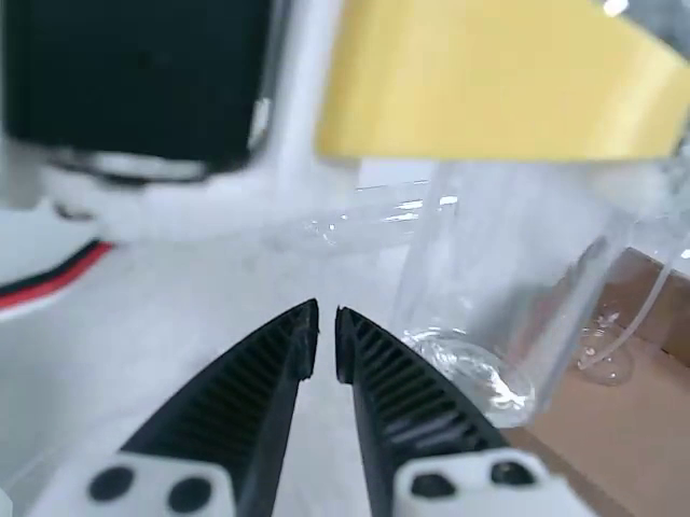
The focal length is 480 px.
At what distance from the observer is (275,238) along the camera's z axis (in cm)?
39.0

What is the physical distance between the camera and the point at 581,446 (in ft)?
0.838

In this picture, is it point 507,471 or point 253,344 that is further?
point 253,344

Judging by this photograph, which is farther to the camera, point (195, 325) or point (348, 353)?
point (195, 325)

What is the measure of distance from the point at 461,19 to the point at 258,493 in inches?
3.25

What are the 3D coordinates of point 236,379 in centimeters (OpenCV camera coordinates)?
(-2.5, 2.5, 10.2)

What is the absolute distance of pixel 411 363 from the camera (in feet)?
0.351

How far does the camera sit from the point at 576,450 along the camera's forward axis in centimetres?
25.3

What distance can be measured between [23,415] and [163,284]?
0.384ft

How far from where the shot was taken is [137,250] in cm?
35.9

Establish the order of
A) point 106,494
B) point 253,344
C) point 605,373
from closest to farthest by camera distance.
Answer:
point 106,494, point 253,344, point 605,373

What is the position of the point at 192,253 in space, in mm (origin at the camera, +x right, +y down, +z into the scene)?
(-123, -4, 368)

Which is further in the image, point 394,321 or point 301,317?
point 394,321

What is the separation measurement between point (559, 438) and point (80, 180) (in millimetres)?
267

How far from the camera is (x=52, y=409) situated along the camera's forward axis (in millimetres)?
249

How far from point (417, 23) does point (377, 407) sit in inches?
2.77

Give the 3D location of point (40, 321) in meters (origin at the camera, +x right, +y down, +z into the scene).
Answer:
(-0.189, 0.038, 0.294)

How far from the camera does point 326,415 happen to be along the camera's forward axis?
26.9 centimetres

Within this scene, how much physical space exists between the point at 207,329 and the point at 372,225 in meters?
0.165

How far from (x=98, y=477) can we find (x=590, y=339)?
281 mm

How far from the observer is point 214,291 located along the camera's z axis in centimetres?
33.9

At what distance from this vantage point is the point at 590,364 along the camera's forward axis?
289 millimetres

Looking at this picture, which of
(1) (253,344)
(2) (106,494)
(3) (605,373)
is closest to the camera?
(2) (106,494)
